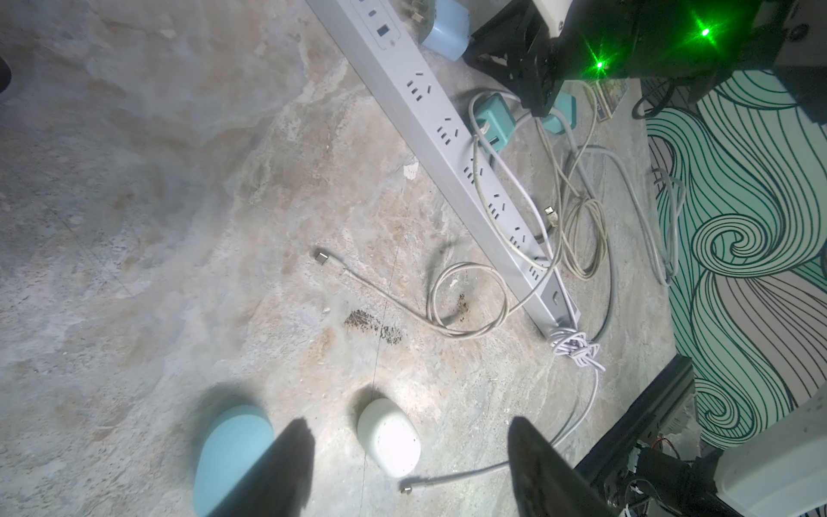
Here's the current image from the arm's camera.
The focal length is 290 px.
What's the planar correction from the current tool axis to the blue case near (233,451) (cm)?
left 11.2 cm, down 9.6 cm
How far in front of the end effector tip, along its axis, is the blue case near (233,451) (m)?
0.052 m
